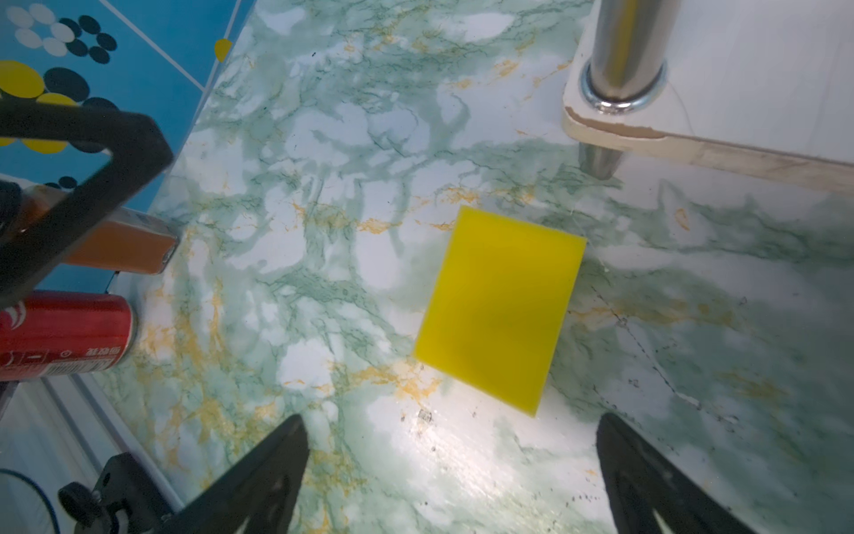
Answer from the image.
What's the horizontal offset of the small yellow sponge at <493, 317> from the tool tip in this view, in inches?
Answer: From here, 1.0 inches to the right.
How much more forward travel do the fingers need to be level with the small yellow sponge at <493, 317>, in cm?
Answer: I'd say 6.4 centimeters.
